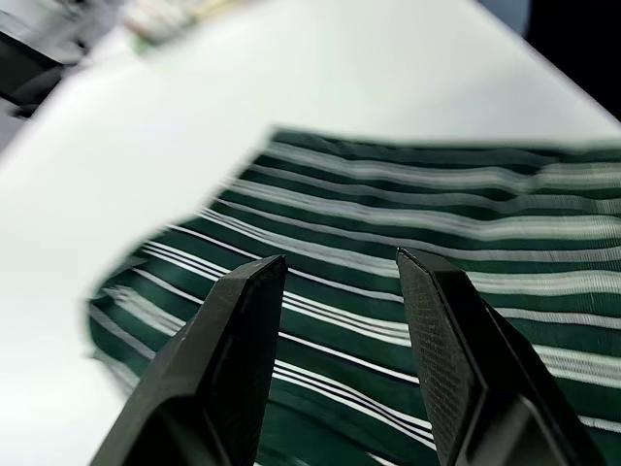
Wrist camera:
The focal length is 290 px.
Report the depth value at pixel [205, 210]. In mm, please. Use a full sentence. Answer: As far as I can tell, pixel [205, 210] is 278 mm from the camera.
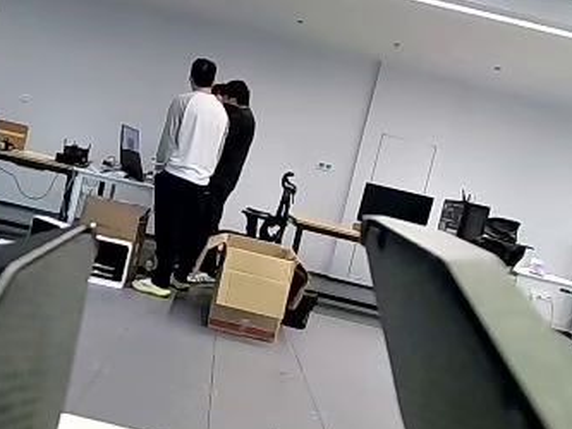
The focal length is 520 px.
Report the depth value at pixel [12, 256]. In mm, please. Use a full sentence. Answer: As far as I can tell, pixel [12, 256] is 72 mm from the camera.
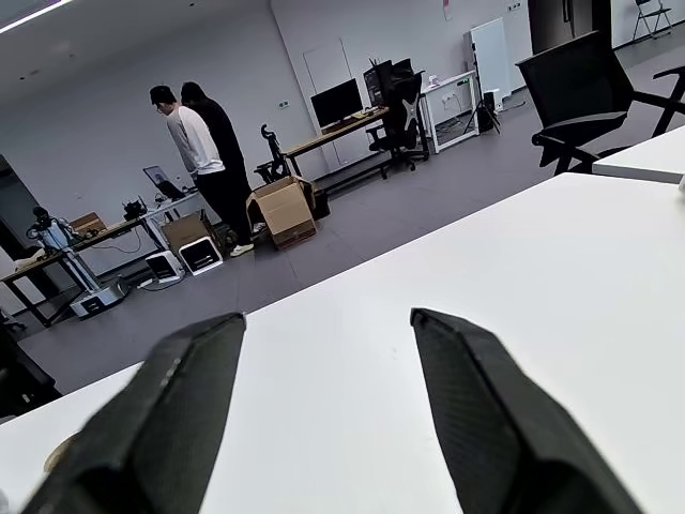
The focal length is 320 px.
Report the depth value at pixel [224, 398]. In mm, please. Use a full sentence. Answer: As far as I can tell, pixel [224, 398] is 86 mm from the camera.
